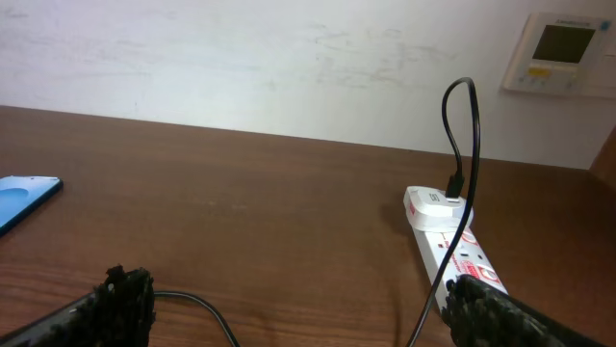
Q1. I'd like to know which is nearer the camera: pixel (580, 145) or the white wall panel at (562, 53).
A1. The white wall panel at (562, 53)

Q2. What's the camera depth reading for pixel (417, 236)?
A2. Approximately 14.7 inches

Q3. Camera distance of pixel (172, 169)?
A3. Approximately 18.8 inches

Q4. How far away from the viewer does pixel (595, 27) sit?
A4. Approximately 19.6 inches

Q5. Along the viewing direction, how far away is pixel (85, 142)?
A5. Approximately 20.8 inches

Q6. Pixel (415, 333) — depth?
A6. Approximately 10.7 inches

